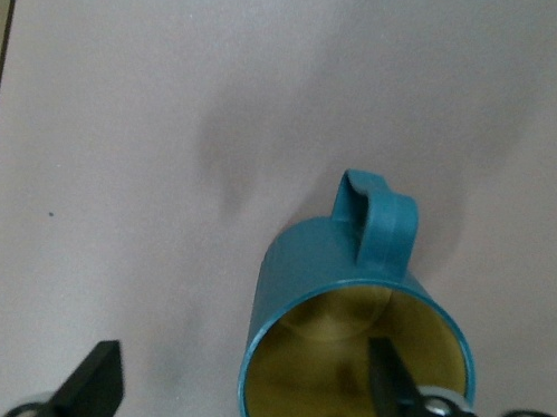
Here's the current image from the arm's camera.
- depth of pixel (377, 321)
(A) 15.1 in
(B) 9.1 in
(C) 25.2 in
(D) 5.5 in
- B
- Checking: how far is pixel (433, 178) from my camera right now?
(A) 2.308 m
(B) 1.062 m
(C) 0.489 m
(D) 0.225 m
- D
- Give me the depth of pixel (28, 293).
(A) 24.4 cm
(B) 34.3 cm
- A
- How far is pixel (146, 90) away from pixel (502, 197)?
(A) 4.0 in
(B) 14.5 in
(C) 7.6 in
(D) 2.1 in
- C
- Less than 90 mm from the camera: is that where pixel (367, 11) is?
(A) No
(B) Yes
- A
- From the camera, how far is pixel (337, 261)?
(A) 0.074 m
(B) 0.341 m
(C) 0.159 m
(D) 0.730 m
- C
